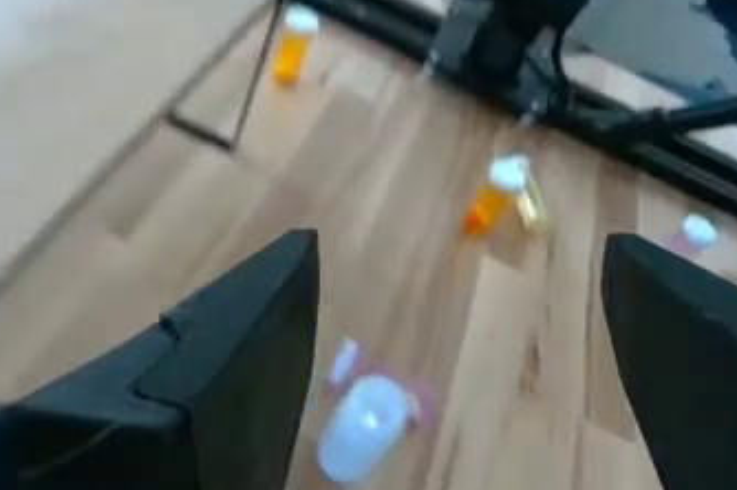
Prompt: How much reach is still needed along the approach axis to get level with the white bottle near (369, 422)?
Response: The white bottle near (369, 422) is 7.4 inches ahead.

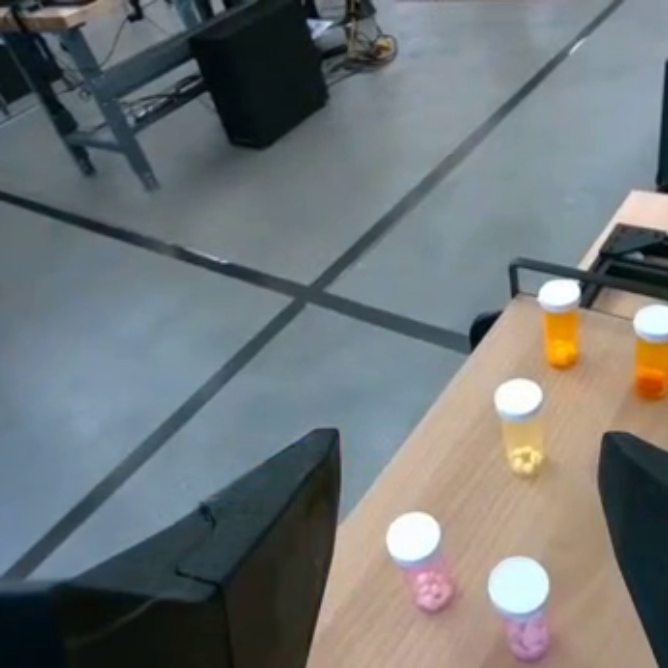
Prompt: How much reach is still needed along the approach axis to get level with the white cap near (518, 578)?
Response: The white cap near (518, 578) is 5.1 inches ahead.

